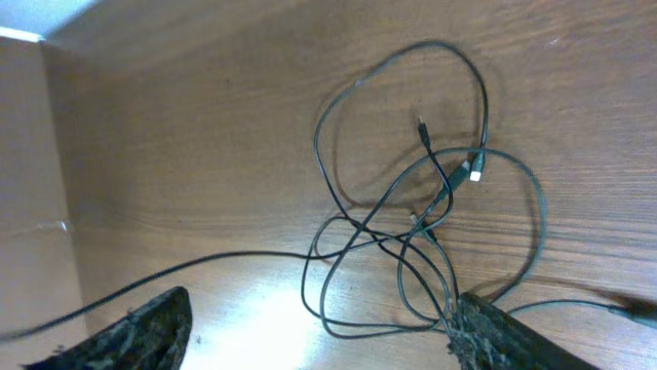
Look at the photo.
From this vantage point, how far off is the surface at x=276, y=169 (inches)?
16.4
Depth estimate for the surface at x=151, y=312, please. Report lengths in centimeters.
7.5
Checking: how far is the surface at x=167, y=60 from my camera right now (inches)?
20.1
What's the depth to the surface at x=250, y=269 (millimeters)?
464
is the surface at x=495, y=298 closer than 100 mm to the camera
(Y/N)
N.
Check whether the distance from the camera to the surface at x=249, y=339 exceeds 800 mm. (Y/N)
N.
